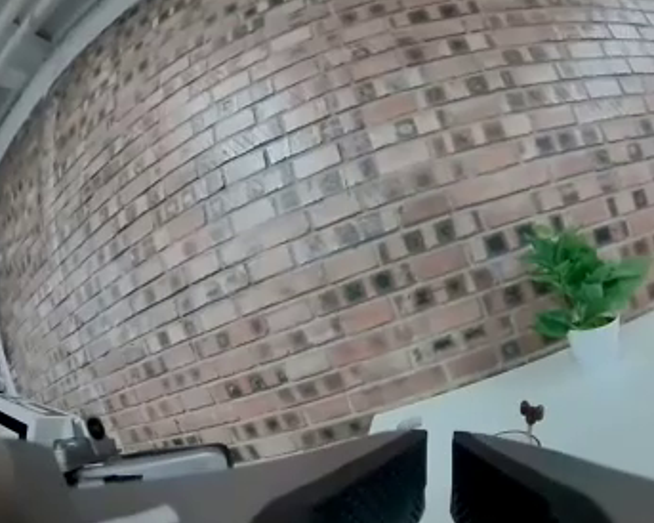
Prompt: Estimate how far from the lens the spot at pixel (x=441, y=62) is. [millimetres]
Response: 577

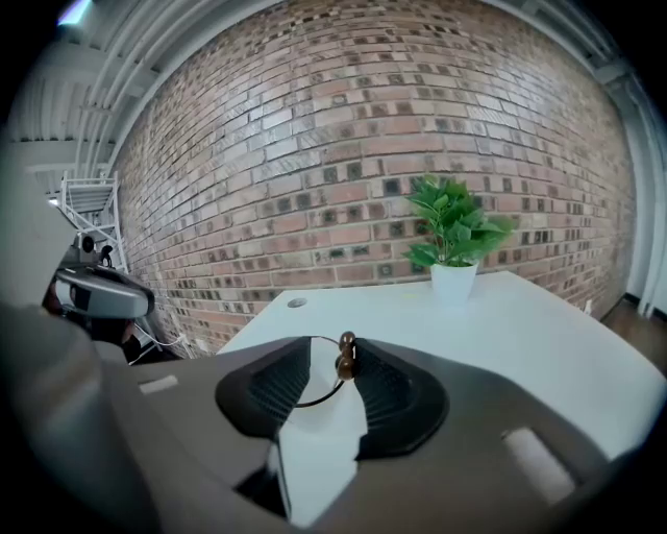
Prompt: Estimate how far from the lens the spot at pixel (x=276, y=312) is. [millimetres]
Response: 404

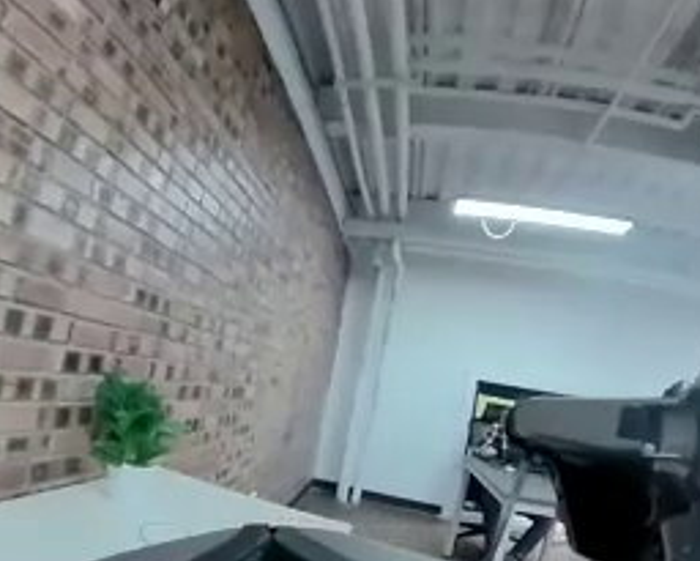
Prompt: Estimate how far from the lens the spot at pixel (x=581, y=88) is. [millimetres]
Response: 2134

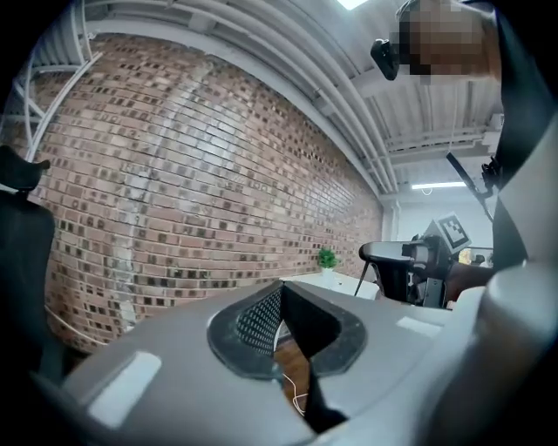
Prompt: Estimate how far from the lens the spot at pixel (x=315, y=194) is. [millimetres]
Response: 1259

